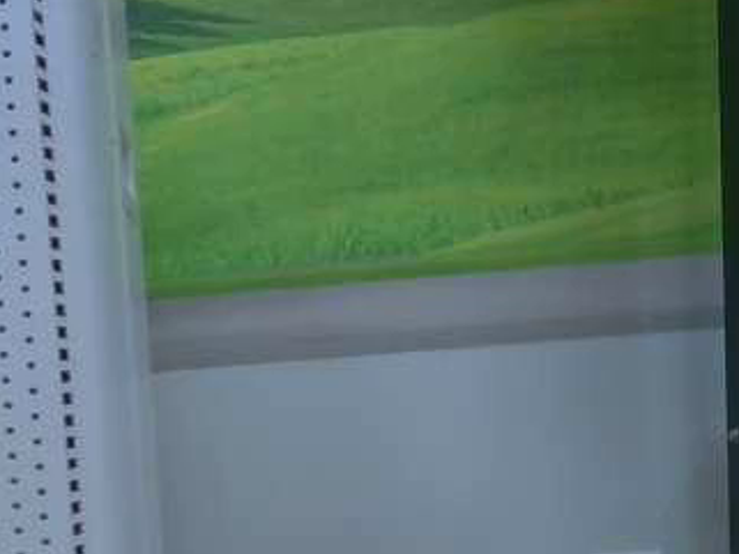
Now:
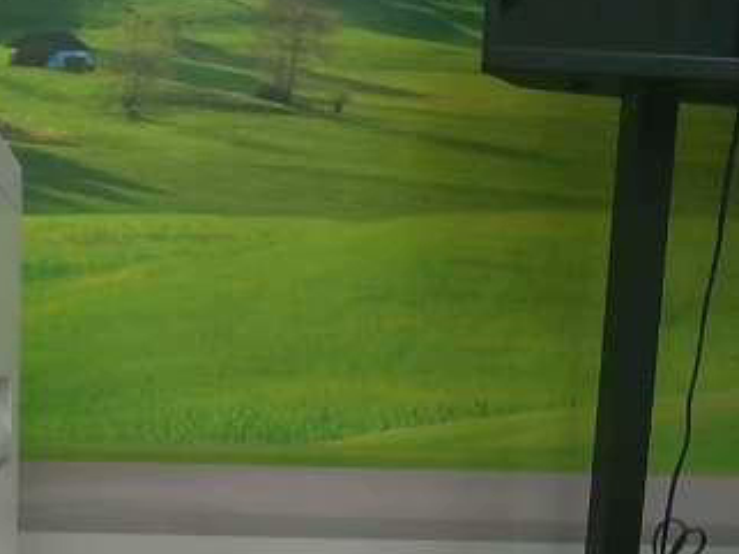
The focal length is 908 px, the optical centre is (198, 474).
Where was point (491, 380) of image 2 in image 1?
[603, 168]
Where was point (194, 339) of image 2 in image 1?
[295, 162]
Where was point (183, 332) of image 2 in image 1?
[283, 156]
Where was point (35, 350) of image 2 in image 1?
[141, 192]
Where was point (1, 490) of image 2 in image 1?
[132, 245]
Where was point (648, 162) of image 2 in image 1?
out of view
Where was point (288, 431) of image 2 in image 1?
[399, 243]
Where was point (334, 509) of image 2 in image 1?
[454, 318]
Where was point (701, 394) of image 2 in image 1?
out of view
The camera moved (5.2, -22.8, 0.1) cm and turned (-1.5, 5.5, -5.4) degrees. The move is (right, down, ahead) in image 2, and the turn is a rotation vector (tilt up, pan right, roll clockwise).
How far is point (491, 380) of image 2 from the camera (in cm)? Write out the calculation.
Same point in image 1: (603, 168)
Lens distortion: small
Corrected for the turn = (603, 168) rotated by (1.5, -5.5, 5.4) degrees = (532, 188)
Parallax in y = 188 - 380 = -192 px
Pixels from centre = 188 - 474 = -286 px
Depth = (focal length * move down - pixels from centre * move ahead) / parallax = (908 * (-22.8) - (-286) * 0.1) / (-192) = (-20702.4 - (-28.6)) / (-192) = -20673.8 / (-192) = 107.7 cm
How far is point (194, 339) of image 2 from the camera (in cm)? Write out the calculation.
Same point in image 1: (295, 162)
Lens distortion: small
Corrected for the turn = (295, 162) rotated by (1.5, -5.5, 5.4) degrees = (238, 144)
Parallax in y = 144 - 339 = -195 px
Pixels from centre = 144 - 474 = -330 px
Depth = (focal length * move down - pixels from centre * move ahead) / parallax = (908 * (-22.8) - (-330) * 0.1) / (-195) = (-20702.4 - (-33)) / (-195) = -20669.4 / (-195) = 106.0 cm
